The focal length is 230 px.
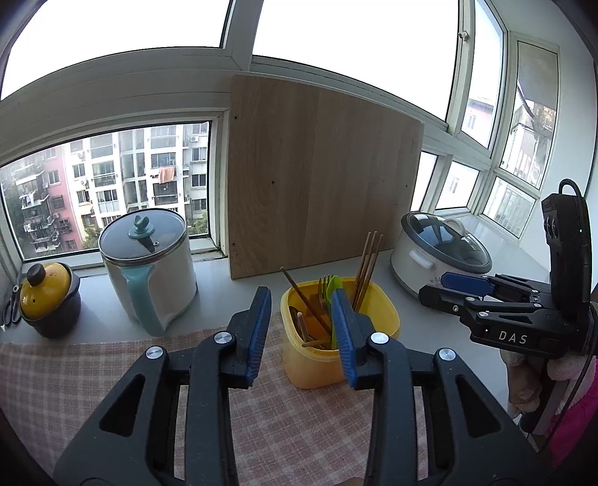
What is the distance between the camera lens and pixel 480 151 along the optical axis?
955 mm

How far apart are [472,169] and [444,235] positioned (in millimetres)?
1055

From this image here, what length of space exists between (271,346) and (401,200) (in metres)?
0.537

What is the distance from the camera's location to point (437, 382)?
54 millimetres

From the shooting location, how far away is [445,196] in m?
1.096

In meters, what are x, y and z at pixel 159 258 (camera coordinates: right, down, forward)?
(-0.202, 0.032, 0.286)

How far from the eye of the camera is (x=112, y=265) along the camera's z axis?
253mm

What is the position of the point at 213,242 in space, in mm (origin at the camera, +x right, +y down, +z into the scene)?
(-217, 17, 549)

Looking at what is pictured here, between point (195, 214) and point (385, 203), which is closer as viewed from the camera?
point (195, 214)

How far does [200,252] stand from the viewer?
1.731 ft

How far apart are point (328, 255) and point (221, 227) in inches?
10.78

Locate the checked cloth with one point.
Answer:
[74, 373]

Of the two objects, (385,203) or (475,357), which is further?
(385,203)

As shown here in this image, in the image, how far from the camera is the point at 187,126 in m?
0.401

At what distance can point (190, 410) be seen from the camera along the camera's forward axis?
0.045m

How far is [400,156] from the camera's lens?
56.7cm

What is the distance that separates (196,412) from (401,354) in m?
0.066

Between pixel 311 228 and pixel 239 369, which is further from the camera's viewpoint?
pixel 311 228
